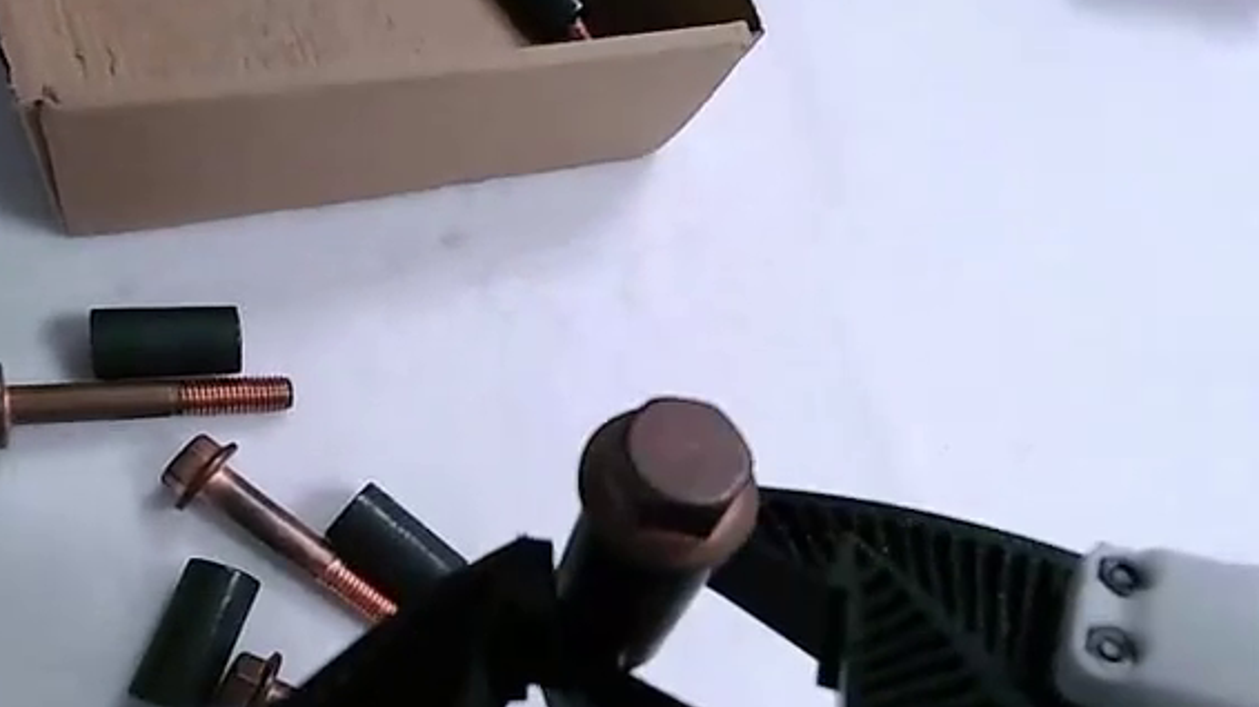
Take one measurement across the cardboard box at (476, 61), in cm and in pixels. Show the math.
Physical size ≈ 18.5 cm
Endpoints: (7, 61), (737, 61)
Size in pixels = 737 - 7 = 730 px
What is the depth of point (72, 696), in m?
0.232
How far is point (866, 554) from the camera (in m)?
0.131
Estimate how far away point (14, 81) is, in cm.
20.4
